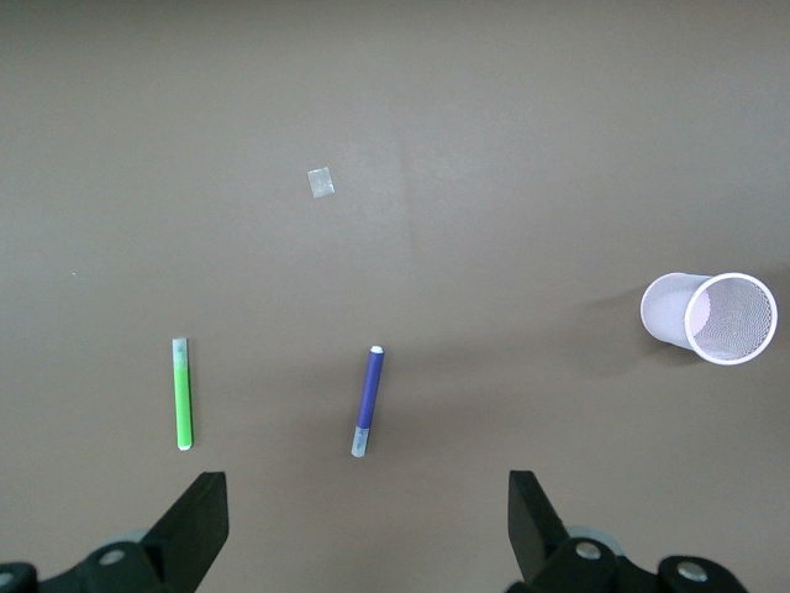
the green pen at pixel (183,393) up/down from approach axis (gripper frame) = 2.9 inches down
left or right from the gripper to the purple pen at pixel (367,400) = Left
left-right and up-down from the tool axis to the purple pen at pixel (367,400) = 1.0 inches to the left; 3.2 inches down
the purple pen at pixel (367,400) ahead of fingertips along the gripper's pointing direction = 14.6 inches
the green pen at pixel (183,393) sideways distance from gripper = 9.2 inches to the left
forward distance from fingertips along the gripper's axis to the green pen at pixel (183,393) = 14.6 inches
